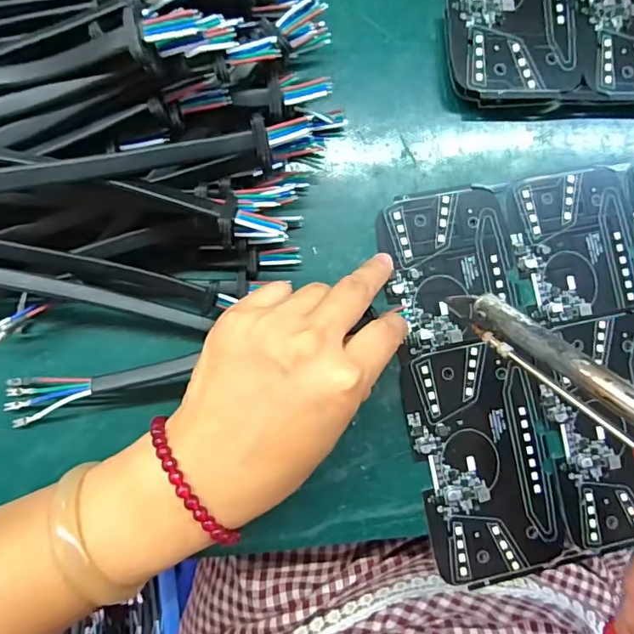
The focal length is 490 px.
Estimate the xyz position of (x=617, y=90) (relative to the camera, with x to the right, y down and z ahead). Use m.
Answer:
(0.178, -0.134, 0.275)

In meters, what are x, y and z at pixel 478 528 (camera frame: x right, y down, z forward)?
(0.093, 0.119, 0.275)

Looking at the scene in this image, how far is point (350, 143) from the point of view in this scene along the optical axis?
28.0 cm

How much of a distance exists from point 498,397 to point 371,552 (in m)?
0.171

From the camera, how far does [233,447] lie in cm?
20.4

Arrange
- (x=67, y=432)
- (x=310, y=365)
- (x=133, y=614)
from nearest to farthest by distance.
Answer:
(x=310, y=365) → (x=67, y=432) → (x=133, y=614)

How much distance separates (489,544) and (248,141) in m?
0.249

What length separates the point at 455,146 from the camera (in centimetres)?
28.3

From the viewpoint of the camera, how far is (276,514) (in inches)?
10.51

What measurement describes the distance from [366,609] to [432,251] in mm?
254

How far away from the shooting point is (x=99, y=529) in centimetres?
20.4

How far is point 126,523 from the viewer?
0.673 feet

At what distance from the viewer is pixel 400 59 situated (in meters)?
0.283

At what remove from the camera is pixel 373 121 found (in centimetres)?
28.1

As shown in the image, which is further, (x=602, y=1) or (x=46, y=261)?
(x=602, y=1)

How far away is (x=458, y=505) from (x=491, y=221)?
0.537 feet

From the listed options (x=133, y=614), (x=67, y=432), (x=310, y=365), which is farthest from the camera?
(x=133, y=614)

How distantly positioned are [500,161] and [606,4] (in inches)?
4.34

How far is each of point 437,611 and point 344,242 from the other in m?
0.253

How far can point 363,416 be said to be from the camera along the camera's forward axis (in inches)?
10.85

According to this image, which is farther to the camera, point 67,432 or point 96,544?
point 67,432

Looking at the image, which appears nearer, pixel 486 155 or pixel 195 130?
pixel 195 130

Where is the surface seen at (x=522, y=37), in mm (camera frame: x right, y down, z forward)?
(118, -160, 269)
